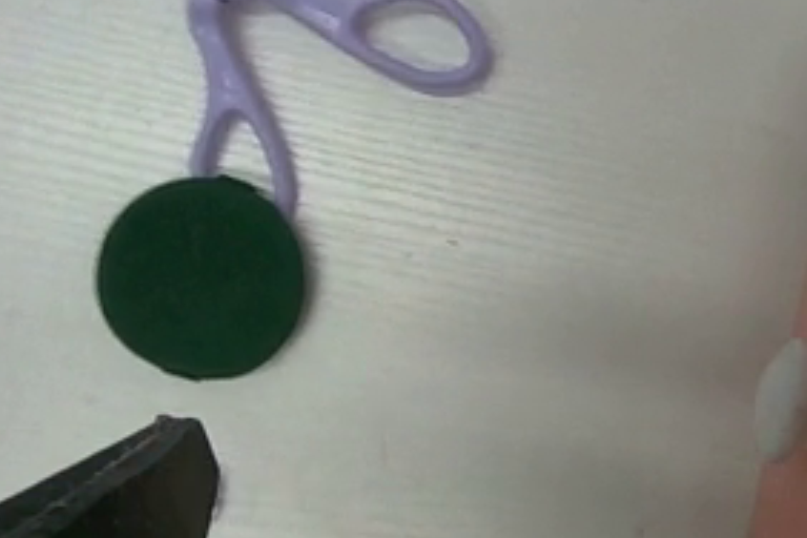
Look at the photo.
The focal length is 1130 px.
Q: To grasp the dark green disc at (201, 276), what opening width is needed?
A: Roughly 5.2 centimetres
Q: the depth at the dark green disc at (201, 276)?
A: Roughly 28.6 centimetres
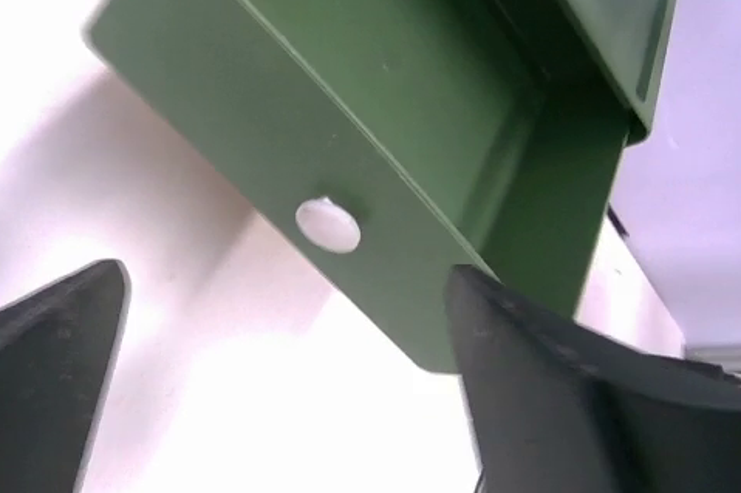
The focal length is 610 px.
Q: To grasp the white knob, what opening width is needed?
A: Roughly 2.2 centimetres
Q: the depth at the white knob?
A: Roughly 18.8 centimetres
